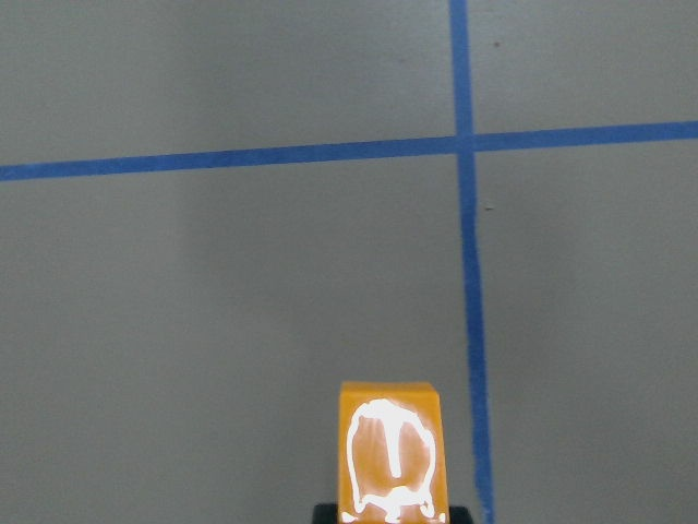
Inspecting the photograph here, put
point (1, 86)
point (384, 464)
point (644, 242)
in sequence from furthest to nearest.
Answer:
point (1, 86) > point (644, 242) > point (384, 464)

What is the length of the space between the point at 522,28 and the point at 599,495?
0.265m

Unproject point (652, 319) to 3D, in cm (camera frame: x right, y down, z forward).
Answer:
(16.6, 3.2, 27.6)

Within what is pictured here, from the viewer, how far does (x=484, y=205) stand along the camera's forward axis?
289mm

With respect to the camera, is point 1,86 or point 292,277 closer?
point 292,277

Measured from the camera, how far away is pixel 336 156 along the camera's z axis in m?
0.299

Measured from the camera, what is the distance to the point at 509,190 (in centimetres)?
28.8

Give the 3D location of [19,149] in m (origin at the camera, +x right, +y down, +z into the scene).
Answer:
(-0.212, -0.071, 0.322)

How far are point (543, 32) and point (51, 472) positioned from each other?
1.299ft

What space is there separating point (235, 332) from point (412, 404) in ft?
0.554

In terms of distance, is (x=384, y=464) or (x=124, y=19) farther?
(x=124, y=19)

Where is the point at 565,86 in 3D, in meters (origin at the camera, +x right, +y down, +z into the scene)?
(0.123, -0.099, 0.287)

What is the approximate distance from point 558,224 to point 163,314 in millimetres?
239

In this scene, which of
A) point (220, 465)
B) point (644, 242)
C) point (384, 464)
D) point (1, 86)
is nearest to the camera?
point (384, 464)

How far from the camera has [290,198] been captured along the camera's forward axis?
0.990 feet

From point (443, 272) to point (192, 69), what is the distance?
0.197m

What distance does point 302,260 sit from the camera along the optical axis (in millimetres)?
299

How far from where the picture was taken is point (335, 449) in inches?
11.50

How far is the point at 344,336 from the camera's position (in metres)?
0.295

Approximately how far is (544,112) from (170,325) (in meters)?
0.253

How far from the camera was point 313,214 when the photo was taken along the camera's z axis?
0.984 ft

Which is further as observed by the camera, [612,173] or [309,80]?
[309,80]

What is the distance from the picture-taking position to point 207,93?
310 mm
